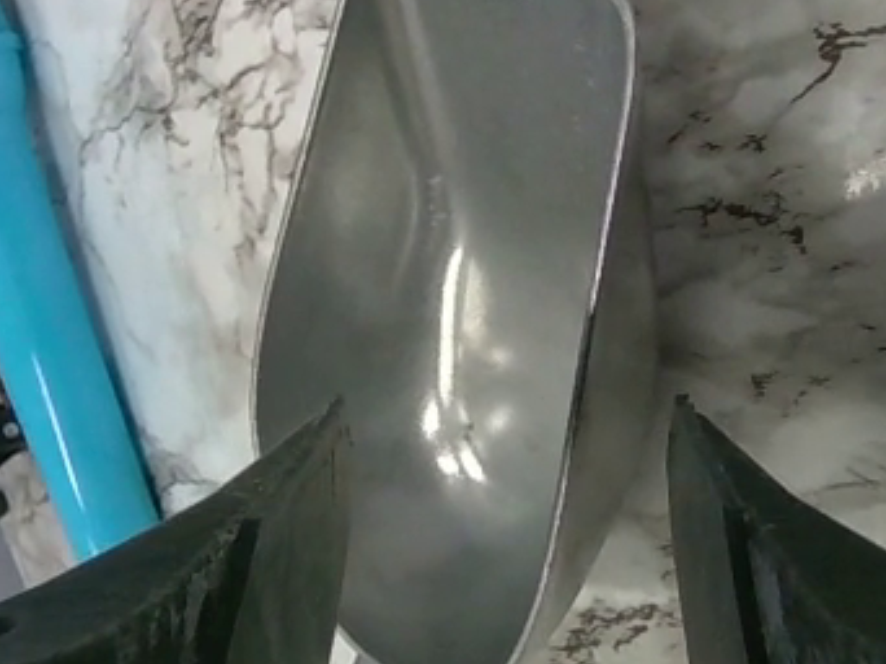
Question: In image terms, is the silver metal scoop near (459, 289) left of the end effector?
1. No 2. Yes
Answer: 2.

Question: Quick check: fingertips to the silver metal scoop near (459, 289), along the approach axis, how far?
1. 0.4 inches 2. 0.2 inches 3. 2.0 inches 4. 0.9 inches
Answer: 3.

